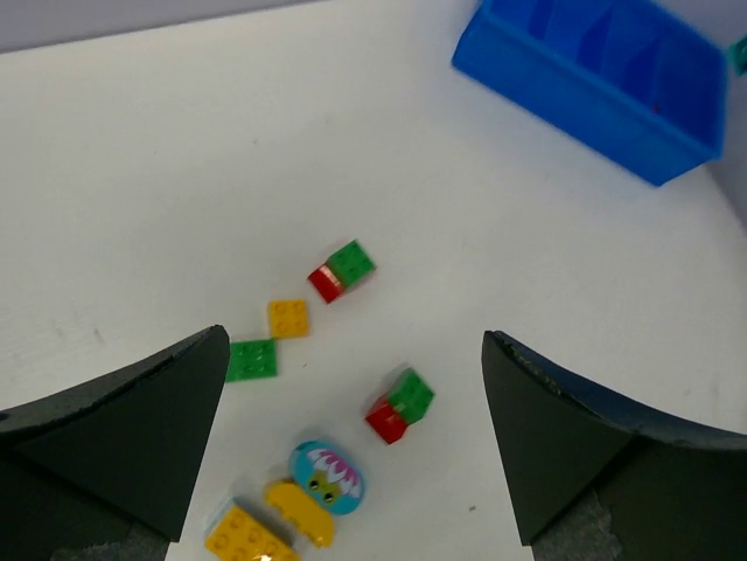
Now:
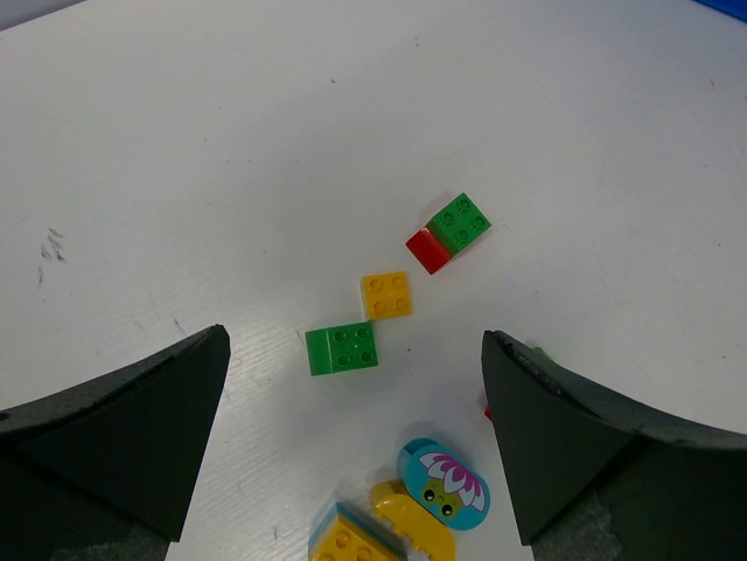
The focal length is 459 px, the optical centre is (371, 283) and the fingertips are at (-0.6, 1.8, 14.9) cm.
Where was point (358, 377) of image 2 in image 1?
[260, 386]
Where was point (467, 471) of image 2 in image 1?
[347, 465]
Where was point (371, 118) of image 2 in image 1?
[285, 174]
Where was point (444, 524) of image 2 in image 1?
[325, 509]
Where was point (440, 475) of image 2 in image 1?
[324, 467]
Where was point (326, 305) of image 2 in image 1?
[235, 323]
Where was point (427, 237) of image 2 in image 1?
[325, 273]
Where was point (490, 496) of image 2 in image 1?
[366, 486]
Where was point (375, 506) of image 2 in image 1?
[267, 496]
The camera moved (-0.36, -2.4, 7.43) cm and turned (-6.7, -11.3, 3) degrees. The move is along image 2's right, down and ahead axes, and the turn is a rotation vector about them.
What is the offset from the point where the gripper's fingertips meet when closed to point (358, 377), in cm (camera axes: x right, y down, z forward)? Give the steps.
Match in image 1: (260, 386)
Lens distortion: small
Without the rotation = (260, 386) rotated by (6.7, 11.3, -3) degrees = (358, 332)
Shift in y = 332 − 377 = -45 px
Pixels from centre = 332 − 283 = 49 px
Depth = (focal length × move down − pixels from centre × move ahead) ÷ shift = (459 × (-2.4) − 49 × 7.43) ÷ (-45) = (-1101.6 − 364.07) ÷ (-45) = -1465.67 ÷ (-45) = 32.6 cm
Right of the camera = (x − centre x) × depth ÷ focal length = (358 − 371) × 32.6 ÷ 459 = -0.9 cm
Down from the camera = (y − centre y) × depth ÷ focal length = (377 − 283) × 32.6 ÷ 459 = 6.7 cm
Offset = (right, down, depth) − fingertips = (-0.9, 6.7, 32.6) − (-0.6, 1.8, 14.9) = (-0.3, 4.9, 17.7) cm
Between the fingers? no
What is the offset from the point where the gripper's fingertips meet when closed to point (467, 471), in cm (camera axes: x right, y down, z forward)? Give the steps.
Match in image 1: (347, 465)
Lens distortion: small
Without the rotation = (347, 465) rotated by (6.7, 11.3, -3) degrees = (445, 405)
Shift in y = 405 − 471 = -66 px
Pixels from centre = 405 − 283 = 122 px
Depth = (focal length × move down − pixels from centre × move ahead) ÷ shift = (459 × (-2.4) − 122 × 7.43) ÷ (-66) = (-1101.6 − 906.46) ÷ (-66) = -2008.06 ÷ (-66) = 30.4 cm
Right of the camera = (x − centre x) × depth ÷ focal length = (467 − 371) × 30.4 ÷ 459 = 6.4 cm
Down from the camera = (y − centre y) × depth ÷ focal length = (471 − 283) × 30.4 ÷ 459 = 12.5 cm
Offset = (right, down, depth) − fingertips = (6.4, 12.5, 30.4) − (-0.6, 1.8, 14.9) = (7.0, 10.7, 15.5) cm
Between the fingers? no
